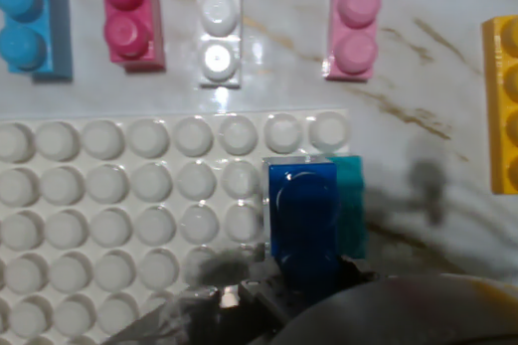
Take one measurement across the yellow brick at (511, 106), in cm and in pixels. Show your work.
Physical size ≈ 12.4 cm
Endpoints: (511, 16), (511, 193)
Apparent size = 193 - 16 = 177 px
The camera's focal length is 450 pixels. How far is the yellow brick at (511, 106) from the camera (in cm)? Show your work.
Depth = focal length · physical size / apparent size = 450 · 12.4 / 177 = 31.5 cm
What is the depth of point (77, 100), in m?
0.347
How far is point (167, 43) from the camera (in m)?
0.342
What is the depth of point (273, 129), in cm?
30.7
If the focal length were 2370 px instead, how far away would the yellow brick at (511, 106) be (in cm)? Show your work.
Depth = focal length · physical size / apparent size = 2370 · 12.4 / 177 = 166.0 cm
